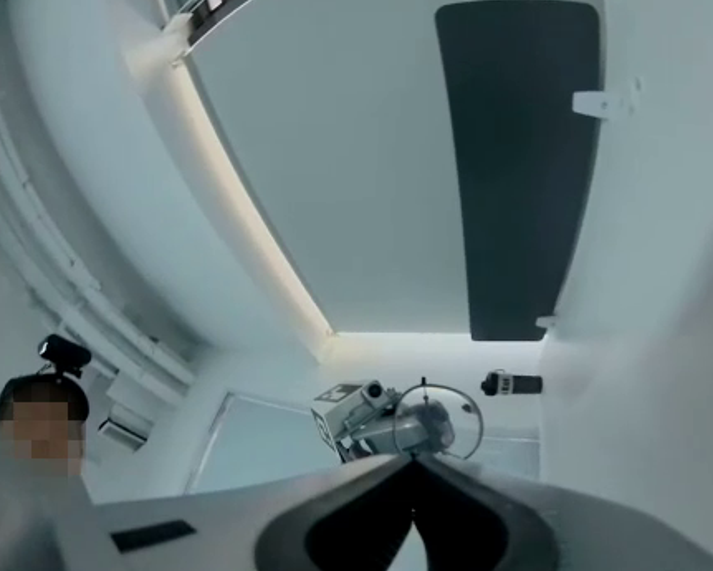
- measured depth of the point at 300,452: 99 centimeters
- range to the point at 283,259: 107 centimeters
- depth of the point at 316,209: 83 centimeters
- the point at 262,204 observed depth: 90 centimeters
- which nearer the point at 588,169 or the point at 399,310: The point at 588,169
